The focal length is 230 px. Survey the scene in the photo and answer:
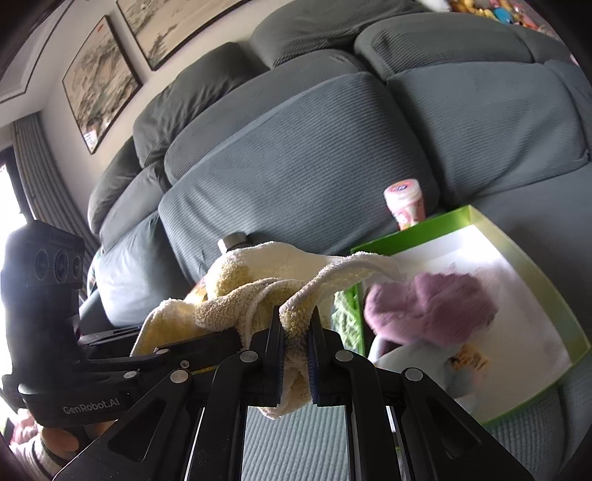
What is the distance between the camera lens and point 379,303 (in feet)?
0.710

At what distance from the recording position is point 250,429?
23.0 cm

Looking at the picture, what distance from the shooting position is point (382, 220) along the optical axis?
16.73 inches

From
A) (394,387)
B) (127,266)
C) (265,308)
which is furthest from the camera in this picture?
(127,266)

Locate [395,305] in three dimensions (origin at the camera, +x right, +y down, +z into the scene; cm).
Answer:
(9.9, 5.2, 20.3)

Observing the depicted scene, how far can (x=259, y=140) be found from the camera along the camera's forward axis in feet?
1.463

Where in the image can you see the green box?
(533, 281)

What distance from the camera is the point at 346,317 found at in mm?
277

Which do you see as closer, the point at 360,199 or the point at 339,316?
the point at 339,316

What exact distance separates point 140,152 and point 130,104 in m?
0.369

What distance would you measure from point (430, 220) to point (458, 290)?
0.179 m

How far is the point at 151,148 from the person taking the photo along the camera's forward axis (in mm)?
689

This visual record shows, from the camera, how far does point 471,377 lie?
0.136 meters

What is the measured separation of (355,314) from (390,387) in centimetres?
18.6

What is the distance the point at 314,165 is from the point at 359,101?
0.163 metres

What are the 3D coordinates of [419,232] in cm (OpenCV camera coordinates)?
(18.4, -3.0, 29.8)

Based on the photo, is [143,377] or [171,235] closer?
[143,377]

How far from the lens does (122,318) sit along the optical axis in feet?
2.514
